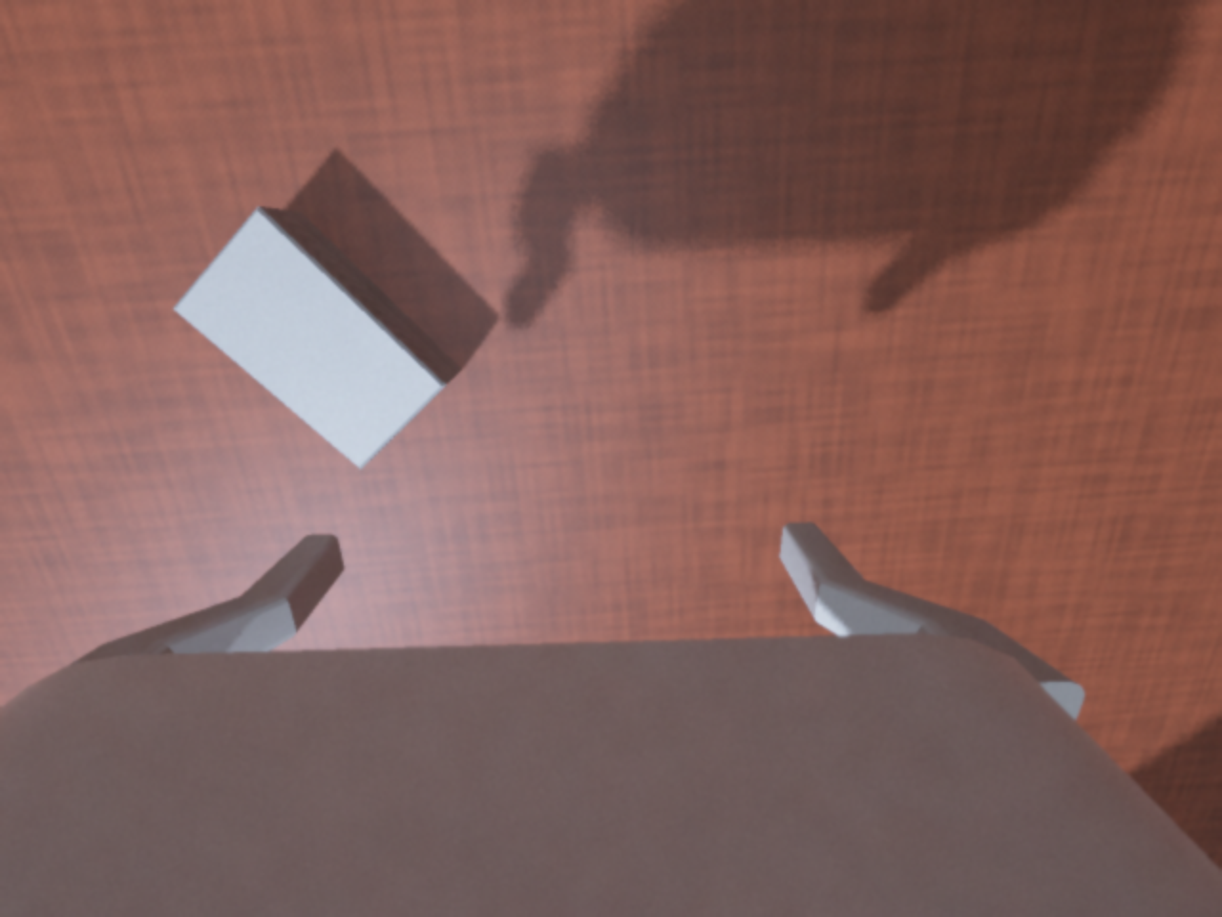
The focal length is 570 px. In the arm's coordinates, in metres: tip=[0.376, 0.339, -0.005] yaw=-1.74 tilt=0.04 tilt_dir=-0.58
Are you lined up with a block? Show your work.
Block: pixel (317, 333)
Going straight down, the gripper lands at: (571, 449)
Error right in the image ≈ -0.070 m
Error up in the image ≈ 0.046 m
Image right, in the arm's axes = (cos(yaw), sin(yaw)) = (cos(-1.74), sin(-1.74)) = (-0.168, -0.986)
Image up, in the arm's axes = (-sin(yaw), cos(yaw)) = (0.986, -0.168)
Move = error right × image right + error up × image up = -0.070 × (-0.168, -0.986) + 0.046 × (0.986, -0.168) = (0.057, 0.061) m
New position = tip + move = (0.376, 0.339) + (0.057, 0.061) = (0.433, 0.400) m
Distance to move = √(0.057² + 0.061²) = 0.083 m
Lined up (within 0.02 m)? 0.083 ≥ 0.02, so no
